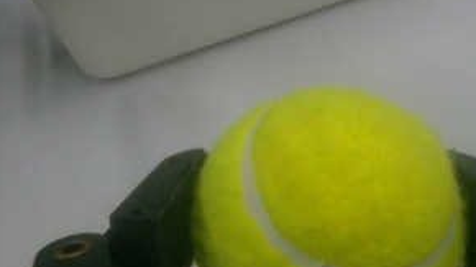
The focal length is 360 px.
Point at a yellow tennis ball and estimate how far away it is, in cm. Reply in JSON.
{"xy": [329, 226], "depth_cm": 6.7}
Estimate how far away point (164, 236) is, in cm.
6.9
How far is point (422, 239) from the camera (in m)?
0.07
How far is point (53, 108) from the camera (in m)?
0.21
